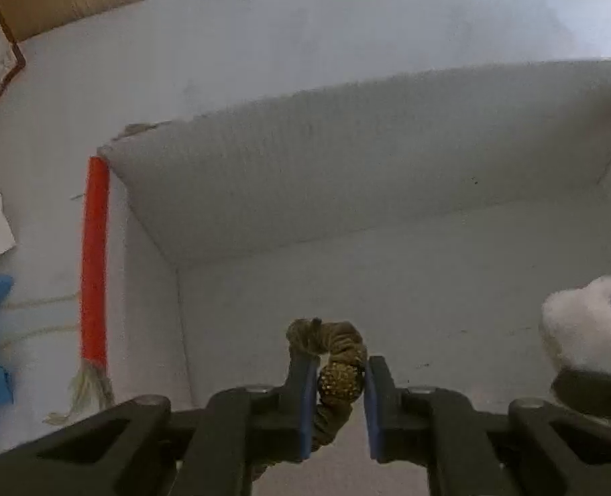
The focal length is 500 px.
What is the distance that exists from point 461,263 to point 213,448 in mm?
209

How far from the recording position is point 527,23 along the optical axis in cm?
35.5

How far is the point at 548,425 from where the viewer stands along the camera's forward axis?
0.257 ft

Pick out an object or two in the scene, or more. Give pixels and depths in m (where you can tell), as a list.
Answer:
- open red box (94, 256): 0.170 m
- olive-brown scrunchie (336, 354)

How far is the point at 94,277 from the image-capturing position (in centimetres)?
16.6

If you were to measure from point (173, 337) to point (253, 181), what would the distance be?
86 millimetres

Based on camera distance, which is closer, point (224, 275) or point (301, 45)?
point (224, 275)

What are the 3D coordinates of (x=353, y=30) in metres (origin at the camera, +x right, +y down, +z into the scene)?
(0.035, -0.170, 0.364)

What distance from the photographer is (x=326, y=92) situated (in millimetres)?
191

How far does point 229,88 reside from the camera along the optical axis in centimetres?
34.5

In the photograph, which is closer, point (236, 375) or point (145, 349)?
point (145, 349)

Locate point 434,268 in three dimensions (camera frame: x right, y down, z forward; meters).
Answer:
(0.068, 0.011, 0.260)

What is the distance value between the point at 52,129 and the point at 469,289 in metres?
0.32

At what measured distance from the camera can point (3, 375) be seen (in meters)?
0.25

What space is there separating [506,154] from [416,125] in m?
0.06

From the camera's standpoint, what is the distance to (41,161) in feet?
1.10

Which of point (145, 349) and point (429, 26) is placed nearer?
point (145, 349)

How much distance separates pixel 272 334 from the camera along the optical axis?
25.2 centimetres
